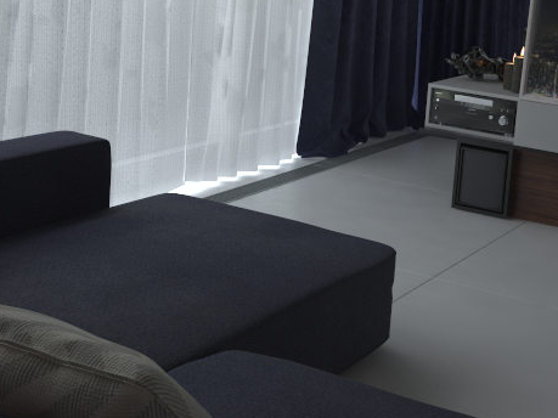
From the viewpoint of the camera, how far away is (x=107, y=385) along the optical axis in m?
1.21

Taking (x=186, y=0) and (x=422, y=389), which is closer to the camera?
(x=422, y=389)

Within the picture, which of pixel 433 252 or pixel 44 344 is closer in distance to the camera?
pixel 44 344

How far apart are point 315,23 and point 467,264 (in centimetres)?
174

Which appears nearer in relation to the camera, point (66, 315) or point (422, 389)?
point (66, 315)

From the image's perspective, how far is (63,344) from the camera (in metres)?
1.28

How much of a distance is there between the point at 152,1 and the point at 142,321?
6.82 feet

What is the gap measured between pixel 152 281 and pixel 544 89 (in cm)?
222

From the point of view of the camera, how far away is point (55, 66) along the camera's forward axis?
3.73 m

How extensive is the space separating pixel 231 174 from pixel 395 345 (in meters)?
1.83

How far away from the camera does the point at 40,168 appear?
2.96 meters

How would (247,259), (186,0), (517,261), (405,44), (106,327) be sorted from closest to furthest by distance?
1. (106,327)
2. (247,259)
3. (517,261)
4. (186,0)
5. (405,44)

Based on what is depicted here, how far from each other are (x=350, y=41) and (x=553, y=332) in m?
2.50

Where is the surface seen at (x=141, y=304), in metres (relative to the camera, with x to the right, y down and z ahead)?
(-0.29, 0.20, 2.40)

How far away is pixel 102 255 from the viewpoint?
2.68 meters

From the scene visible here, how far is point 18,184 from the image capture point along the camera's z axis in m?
2.91

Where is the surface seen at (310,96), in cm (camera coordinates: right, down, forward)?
(15, -54, 520)

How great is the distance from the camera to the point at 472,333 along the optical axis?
10.5 feet

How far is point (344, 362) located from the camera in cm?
281

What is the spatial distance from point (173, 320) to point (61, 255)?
0.47 meters

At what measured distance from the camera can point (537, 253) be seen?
397cm

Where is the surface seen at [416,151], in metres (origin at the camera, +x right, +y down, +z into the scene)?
(0.71, -0.30, 5.54)

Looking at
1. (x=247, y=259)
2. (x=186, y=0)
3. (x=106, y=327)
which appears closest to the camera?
(x=106, y=327)
